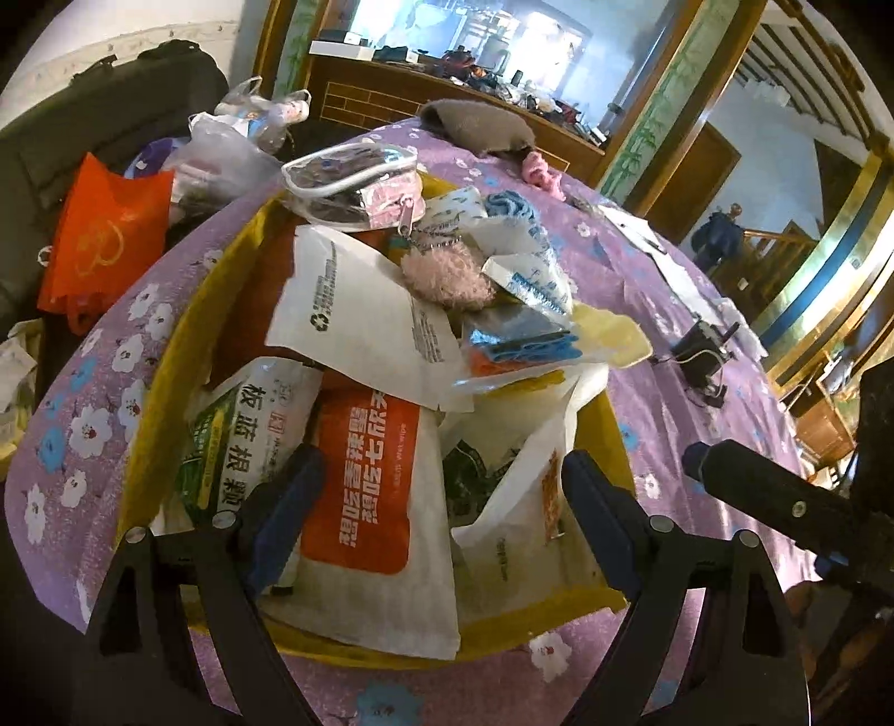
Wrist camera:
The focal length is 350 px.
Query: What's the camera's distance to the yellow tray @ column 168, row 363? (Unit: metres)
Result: 0.091 metres.
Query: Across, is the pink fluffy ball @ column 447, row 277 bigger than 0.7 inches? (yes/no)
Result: Yes.
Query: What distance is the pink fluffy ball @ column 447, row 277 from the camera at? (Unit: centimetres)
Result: 14.5 centimetres.
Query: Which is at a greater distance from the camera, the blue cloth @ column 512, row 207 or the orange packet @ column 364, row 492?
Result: The blue cloth.
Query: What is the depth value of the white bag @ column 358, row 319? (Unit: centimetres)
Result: 10.9 centimetres.
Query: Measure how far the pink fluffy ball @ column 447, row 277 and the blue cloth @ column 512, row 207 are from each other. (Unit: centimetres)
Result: 10.0 centimetres.
